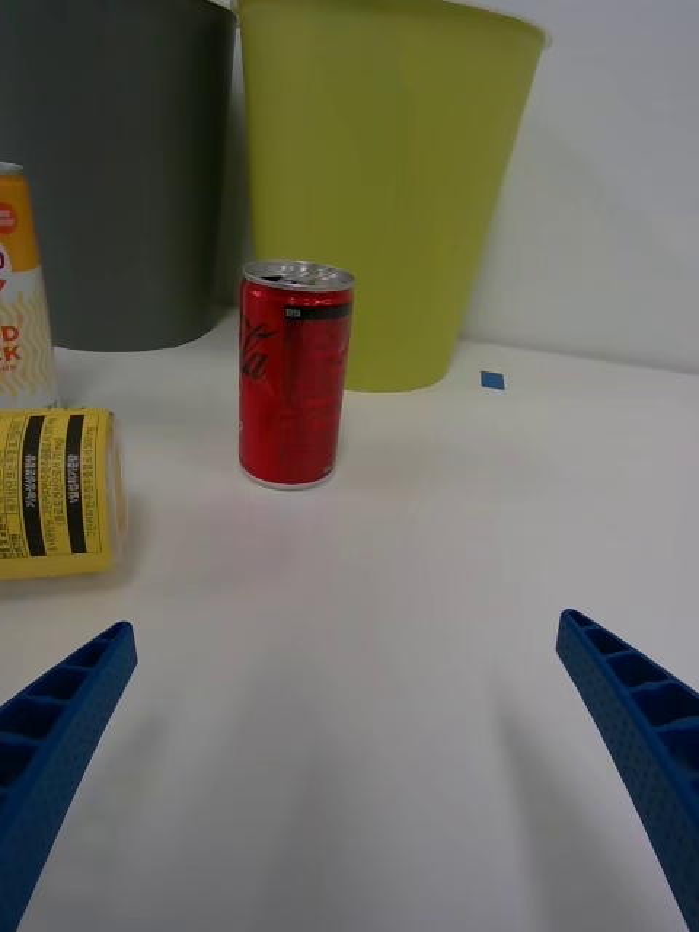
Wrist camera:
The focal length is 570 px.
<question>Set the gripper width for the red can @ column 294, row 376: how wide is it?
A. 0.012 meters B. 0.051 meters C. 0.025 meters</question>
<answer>B</answer>
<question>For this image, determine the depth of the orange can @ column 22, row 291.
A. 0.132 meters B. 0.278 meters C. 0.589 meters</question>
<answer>B</answer>
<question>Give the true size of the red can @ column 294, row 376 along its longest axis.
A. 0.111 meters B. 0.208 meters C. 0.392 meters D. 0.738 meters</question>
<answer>A</answer>
